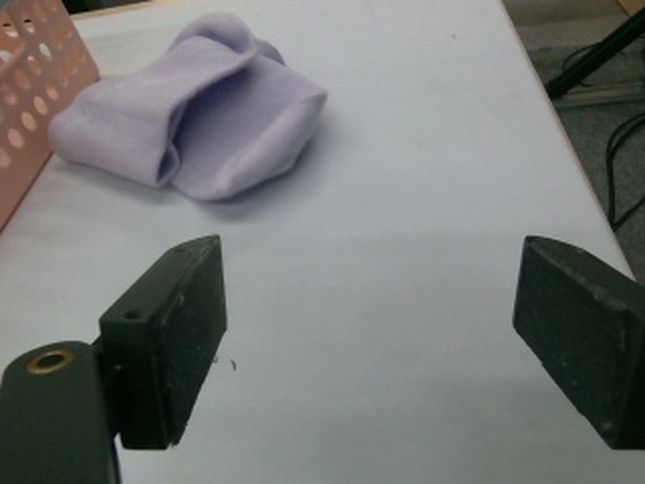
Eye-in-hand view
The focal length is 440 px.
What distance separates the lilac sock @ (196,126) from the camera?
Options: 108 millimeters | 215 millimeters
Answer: 215 millimeters
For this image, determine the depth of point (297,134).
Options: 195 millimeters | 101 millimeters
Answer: 195 millimeters
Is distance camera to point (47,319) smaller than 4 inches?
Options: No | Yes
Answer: No
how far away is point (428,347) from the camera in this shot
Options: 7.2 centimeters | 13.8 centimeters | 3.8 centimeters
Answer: 13.8 centimeters
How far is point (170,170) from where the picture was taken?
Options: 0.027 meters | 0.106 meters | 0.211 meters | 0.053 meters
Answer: 0.211 meters
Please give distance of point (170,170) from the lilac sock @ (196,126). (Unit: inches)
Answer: 1.0 inches
